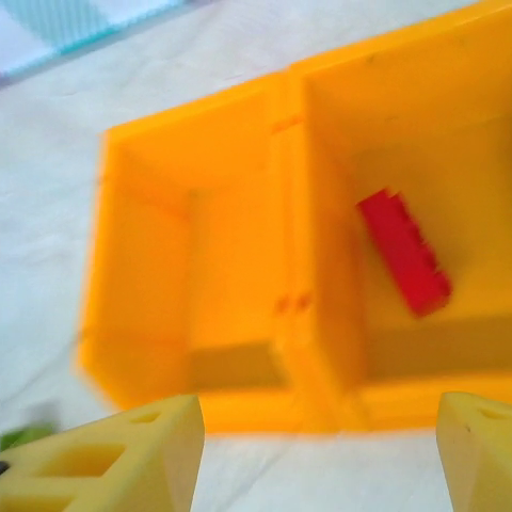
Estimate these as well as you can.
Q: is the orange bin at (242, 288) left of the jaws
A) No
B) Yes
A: B
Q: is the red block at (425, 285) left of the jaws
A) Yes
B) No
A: B
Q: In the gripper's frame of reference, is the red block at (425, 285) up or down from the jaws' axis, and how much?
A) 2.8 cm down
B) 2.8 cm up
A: A
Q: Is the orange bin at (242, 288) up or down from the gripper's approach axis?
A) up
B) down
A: B
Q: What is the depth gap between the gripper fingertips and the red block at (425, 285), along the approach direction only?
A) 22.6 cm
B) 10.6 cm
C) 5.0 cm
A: B
